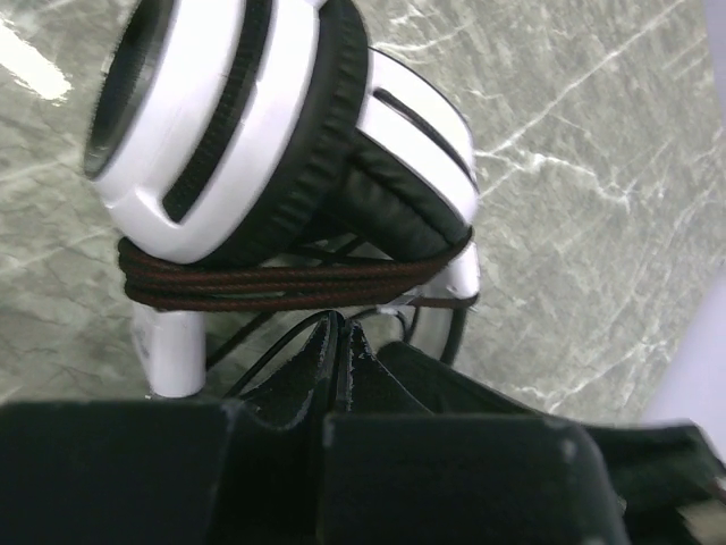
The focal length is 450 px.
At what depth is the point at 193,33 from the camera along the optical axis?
0.107 metres

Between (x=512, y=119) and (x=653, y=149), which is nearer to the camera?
(x=512, y=119)

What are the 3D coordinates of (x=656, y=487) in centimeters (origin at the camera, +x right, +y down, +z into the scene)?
(8.1, 5.8, 12.1)

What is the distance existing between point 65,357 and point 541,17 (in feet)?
1.106

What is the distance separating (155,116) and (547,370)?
1.175 ft

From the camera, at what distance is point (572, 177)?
347mm

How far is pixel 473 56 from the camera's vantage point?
0.267 meters

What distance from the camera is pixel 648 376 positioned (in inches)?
19.69

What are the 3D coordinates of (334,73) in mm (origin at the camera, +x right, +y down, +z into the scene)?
(-7, -53, 115)

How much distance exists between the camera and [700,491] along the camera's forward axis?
4.56 inches

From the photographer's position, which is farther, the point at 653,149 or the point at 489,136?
the point at 653,149

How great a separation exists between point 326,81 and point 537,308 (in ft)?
0.949

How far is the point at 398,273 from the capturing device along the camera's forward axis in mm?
156

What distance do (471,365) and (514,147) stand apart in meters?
0.155

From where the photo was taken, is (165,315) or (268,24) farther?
(165,315)

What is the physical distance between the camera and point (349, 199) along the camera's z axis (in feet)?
0.447

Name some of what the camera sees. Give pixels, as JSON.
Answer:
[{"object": "dark red-brown braided cable", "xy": [285, 285]}]

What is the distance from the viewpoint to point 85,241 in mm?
172
